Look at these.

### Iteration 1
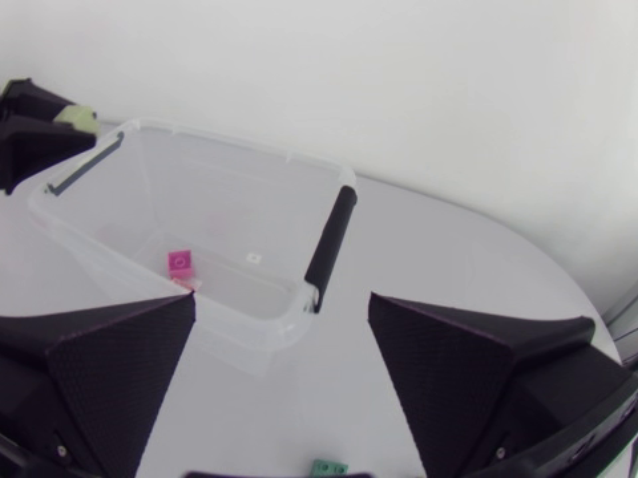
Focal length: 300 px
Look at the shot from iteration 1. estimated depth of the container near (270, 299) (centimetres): 37
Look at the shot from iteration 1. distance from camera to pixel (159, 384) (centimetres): 7

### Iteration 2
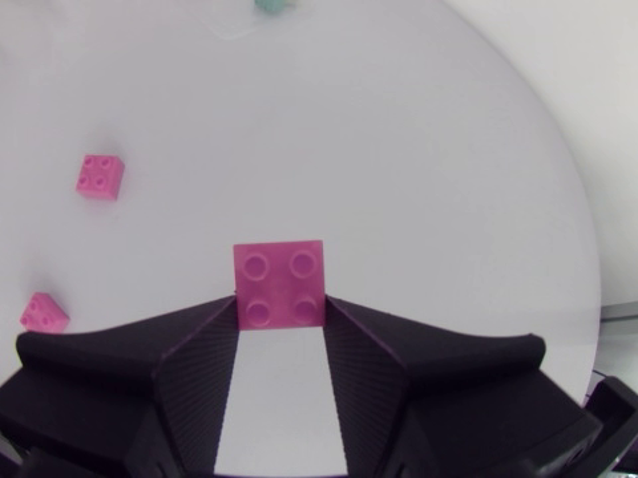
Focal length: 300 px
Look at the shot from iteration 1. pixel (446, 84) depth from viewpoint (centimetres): 44
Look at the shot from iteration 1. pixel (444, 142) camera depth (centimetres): 51
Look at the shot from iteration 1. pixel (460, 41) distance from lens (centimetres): 38
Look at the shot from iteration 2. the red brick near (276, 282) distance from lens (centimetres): 10
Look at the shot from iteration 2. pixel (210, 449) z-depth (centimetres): 7
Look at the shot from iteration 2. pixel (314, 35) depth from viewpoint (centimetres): 28
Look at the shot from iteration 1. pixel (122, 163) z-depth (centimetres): 31
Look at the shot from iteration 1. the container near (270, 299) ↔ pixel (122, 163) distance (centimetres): 25
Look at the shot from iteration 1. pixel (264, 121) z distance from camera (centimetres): 56
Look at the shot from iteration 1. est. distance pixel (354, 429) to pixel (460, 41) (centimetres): 56
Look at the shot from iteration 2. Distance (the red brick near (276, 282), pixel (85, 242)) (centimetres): 19
